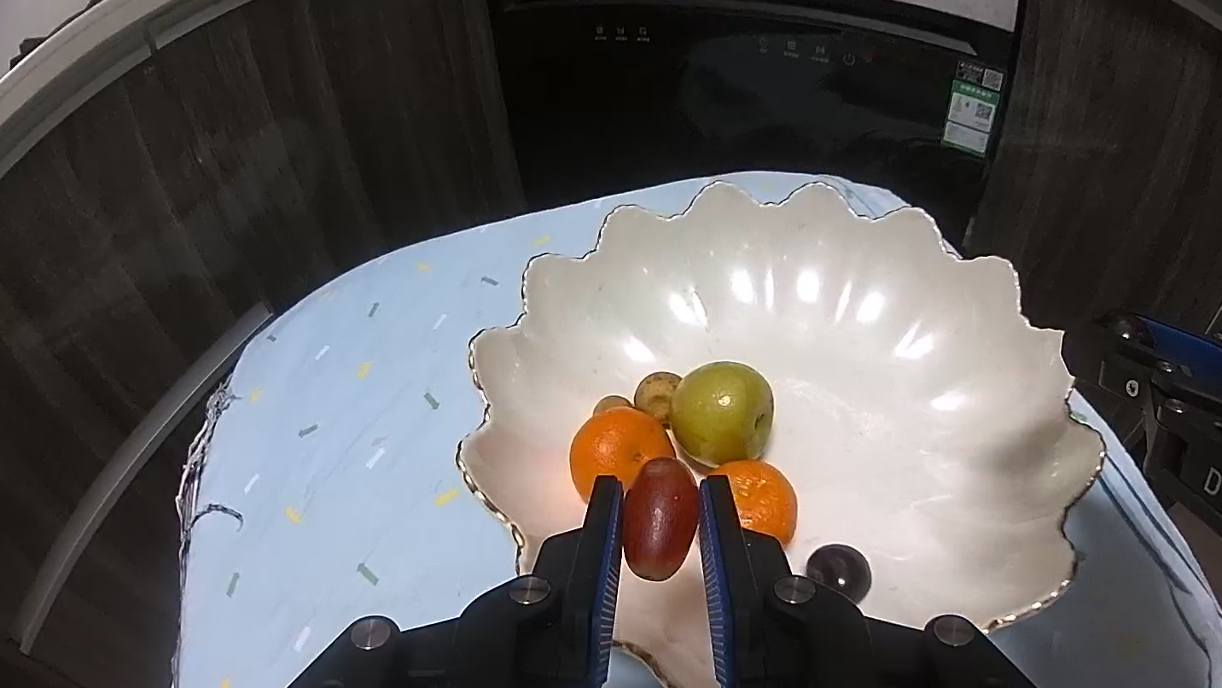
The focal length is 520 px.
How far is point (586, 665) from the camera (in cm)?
6.3
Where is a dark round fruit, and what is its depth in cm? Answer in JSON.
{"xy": [839, 571], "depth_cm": 18.1}
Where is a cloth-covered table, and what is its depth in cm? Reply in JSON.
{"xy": [341, 425], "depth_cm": 27.6}
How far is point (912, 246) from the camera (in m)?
0.272
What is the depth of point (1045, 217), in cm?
36.9
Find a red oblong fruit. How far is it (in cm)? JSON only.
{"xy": [658, 518], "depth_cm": 11.3}
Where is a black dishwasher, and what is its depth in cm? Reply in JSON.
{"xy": [751, 102], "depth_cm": 46.8}
